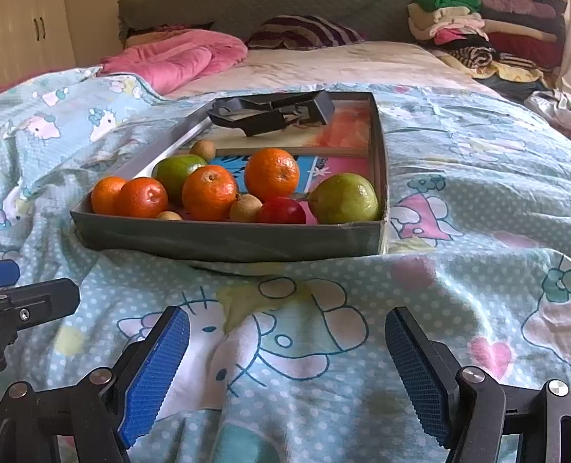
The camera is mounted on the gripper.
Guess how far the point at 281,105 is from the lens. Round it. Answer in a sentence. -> Relative to the camera, the point at 281,105 sits at a depth of 41 cm.
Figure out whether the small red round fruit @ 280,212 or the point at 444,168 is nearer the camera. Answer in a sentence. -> In the comparison between the point at 444,168 and the small red round fruit @ 280,212, the closer to the camera is the small red round fruit @ 280,212.
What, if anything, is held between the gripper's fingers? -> The gripper isn't holding anything.
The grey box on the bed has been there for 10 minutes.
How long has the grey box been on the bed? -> 10 minutes
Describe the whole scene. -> A shallow grey box holding assorted fruit and a black plastic object sits on a bed covered with a light blue, cartoon-patterned sheet. Behind it are a pink cloth, a dark striped cloth and a stack of folded fabrics. Black gripper fingers with blue pads reach in from the bottom of the view.
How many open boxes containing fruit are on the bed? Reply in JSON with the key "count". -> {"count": 1}
